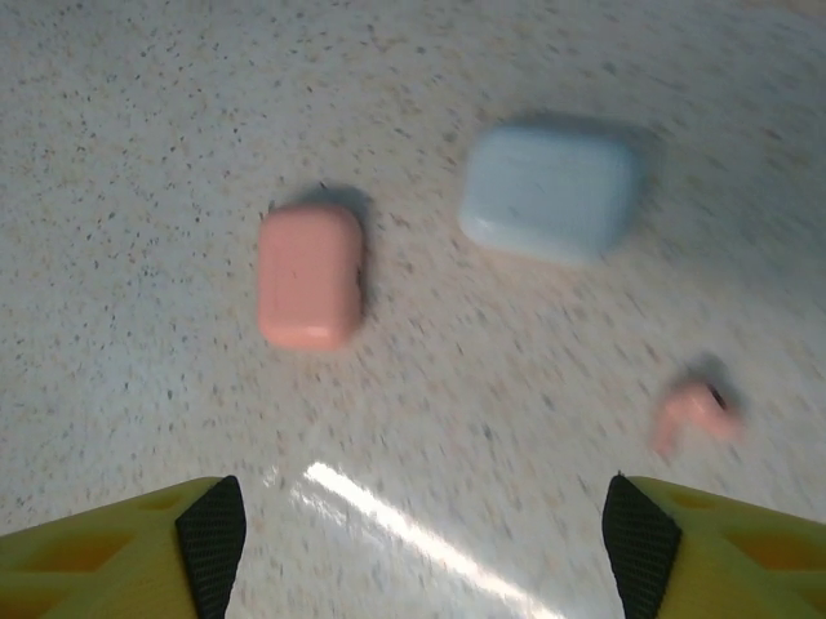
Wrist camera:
Prompt: To push the white charging case at (x=551, y=190) off the farther of the photo's left and right edges, which side of it do I poke, right or left?
Response: right

Prompt: If the white charging case at (x=551, y=190) were shoved to the right across the picture, would it head toward the edge or the middle?
Response: the edge

